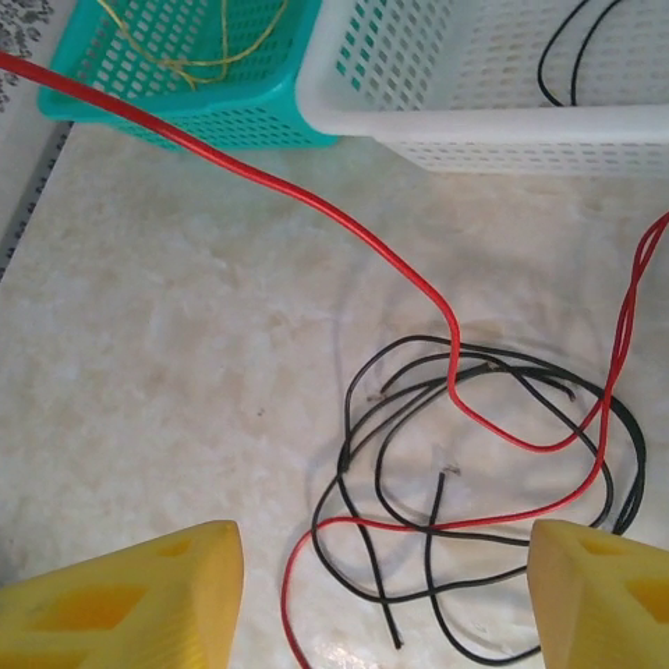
The white basket at x=432, y=77 is how far from the camera (mm)?
385
Would you say the teal basket at x=247, y=110 is less than 600 mm from the gripper's fingertips? Answer yes or no.
Yes.
For the white basket at x=432, y=77, what's the left/right correction for the gripper (mm)? Positive means left.
-37
The white basket at x=432, y=77 relative to the end effector axis, up/down, as seen from the wrist camera (mm)? Positive means up.
72
